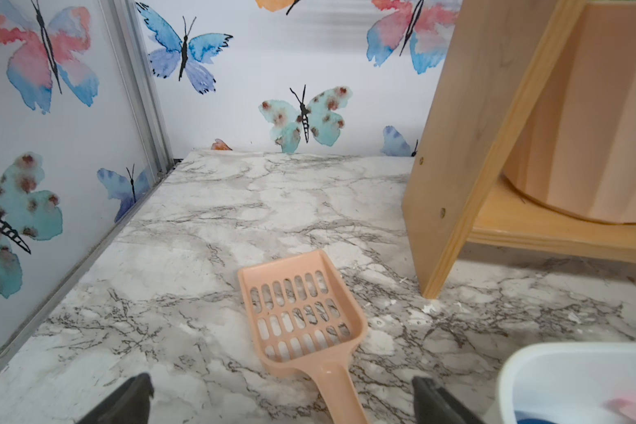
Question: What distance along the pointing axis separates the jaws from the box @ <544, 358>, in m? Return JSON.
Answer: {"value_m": 0.042}

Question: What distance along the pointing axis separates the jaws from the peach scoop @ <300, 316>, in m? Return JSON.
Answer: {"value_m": 0.124}

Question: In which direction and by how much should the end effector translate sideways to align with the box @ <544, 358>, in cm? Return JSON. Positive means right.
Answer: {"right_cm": 14.5}

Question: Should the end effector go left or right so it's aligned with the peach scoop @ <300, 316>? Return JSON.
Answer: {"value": "right"}

